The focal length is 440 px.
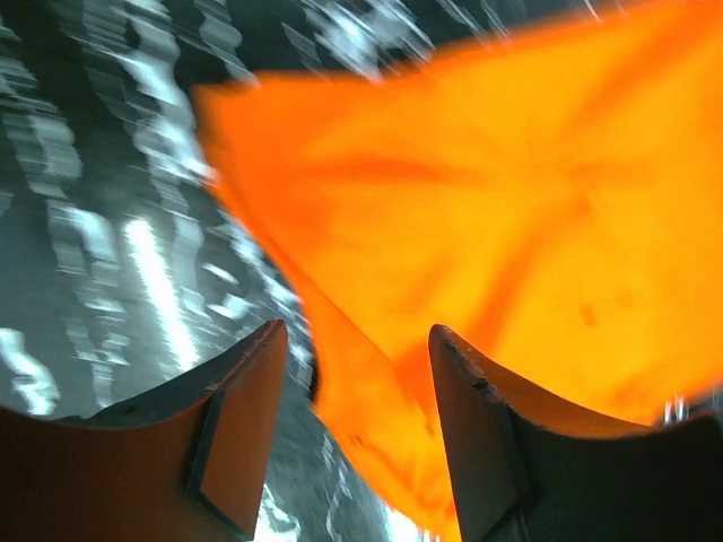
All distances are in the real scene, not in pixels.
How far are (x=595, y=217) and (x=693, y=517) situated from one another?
0.289 m

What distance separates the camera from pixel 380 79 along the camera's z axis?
0.229m

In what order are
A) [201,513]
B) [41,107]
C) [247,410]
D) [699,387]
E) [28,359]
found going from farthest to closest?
[699,387], [28,359], [41,107], [247,410], [201,513]

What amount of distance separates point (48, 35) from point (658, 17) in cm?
32.5

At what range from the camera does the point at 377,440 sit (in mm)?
288

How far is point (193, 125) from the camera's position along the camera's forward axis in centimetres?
21.3

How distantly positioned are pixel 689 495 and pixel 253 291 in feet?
0.744

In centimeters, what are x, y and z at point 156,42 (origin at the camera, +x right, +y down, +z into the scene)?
(-9.5, -10.7, 19.9)

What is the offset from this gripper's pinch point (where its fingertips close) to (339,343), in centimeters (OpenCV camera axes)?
(-1.2, 2.1, 11.1)

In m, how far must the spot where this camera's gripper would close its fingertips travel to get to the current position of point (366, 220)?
0.106

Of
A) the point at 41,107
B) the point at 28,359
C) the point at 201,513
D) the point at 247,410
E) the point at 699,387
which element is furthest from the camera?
the point at 699,387

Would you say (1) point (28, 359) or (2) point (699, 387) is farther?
(2) point (699, 387)

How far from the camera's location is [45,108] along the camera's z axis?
196 millimetres

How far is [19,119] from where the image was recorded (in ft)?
0.637

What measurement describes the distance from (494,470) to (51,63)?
23.4 centimetres

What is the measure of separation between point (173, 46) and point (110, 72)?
0.031m

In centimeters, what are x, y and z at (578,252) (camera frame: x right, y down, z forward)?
(14.5, -1.5, 29.5)

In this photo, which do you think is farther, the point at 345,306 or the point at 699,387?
the point at 699,387

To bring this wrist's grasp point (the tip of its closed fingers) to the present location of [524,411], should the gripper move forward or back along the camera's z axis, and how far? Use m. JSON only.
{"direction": "back", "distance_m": 0.072}

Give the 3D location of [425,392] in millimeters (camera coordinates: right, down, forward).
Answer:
(40, 76, 287)

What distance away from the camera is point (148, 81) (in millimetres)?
203

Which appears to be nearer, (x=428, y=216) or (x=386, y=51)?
(x=386, y=51)

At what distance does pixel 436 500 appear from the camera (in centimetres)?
31.3

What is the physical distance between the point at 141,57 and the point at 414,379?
0.755ft

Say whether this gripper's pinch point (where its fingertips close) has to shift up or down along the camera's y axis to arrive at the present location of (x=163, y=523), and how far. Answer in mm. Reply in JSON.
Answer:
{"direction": "down", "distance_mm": 19}

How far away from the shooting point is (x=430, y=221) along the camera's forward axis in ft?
0.832

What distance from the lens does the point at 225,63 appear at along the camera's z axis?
8.24 inches
